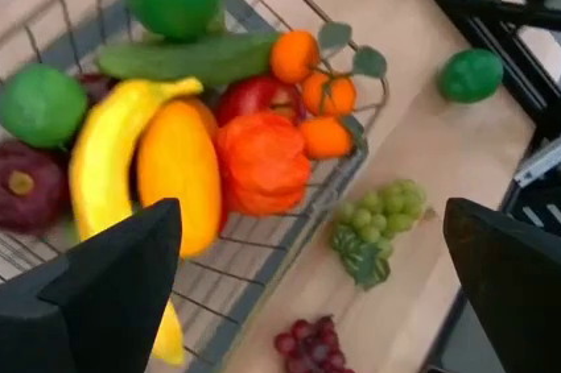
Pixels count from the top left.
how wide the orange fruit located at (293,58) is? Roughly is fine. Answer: 0.04 m
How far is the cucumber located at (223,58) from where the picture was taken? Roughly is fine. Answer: 0.33 m
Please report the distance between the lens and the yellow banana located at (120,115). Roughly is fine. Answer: 0.27 m
